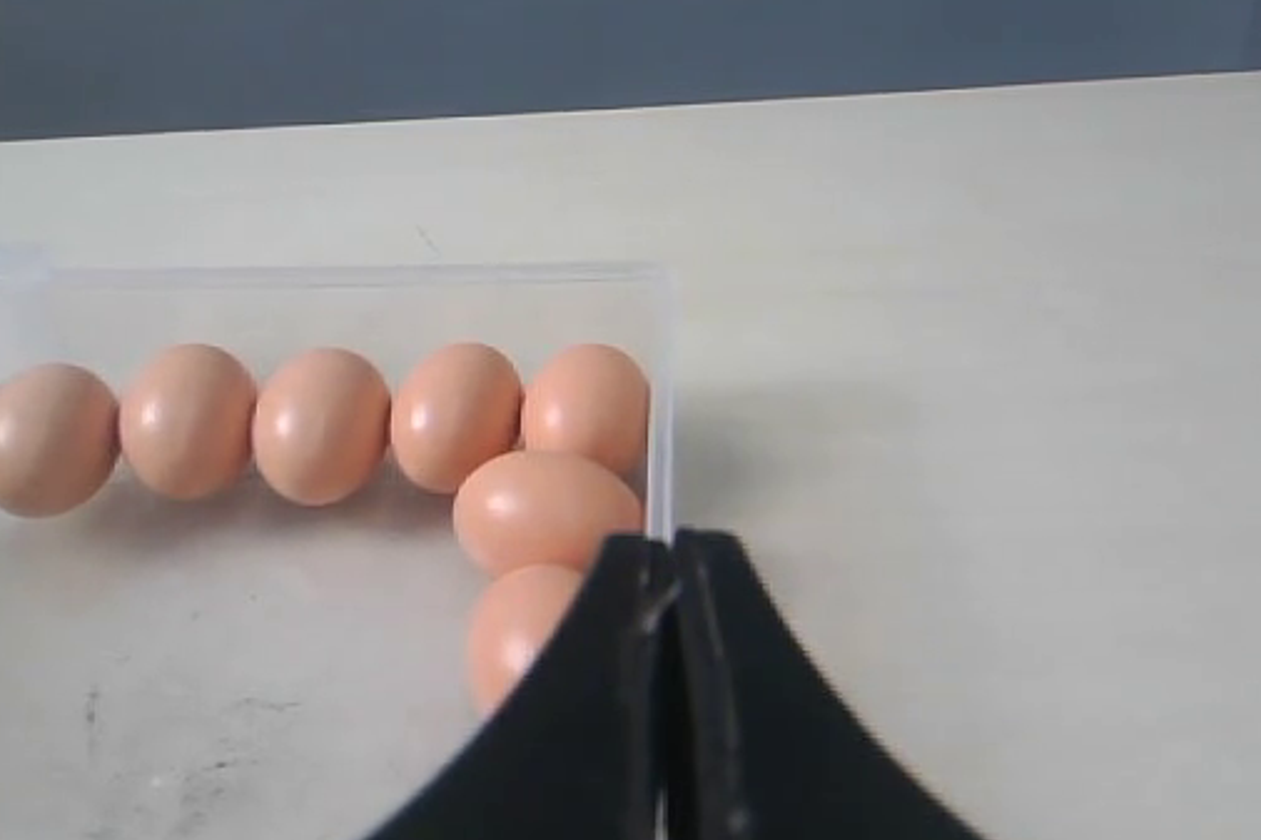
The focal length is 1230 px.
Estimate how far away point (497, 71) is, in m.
0.960
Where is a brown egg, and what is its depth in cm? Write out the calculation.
Location: (43, 444)
Endpoints: (43, 365), (43, 514)
Span in pixels = 514 - 365 = 149 px
Physical span ≈ 4.3 cm
Depth = focal length × physical span / span in pixels = 1230 × 4.3 / 149 = 35.5 cm
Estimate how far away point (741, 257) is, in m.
0.495
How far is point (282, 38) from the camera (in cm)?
93.8
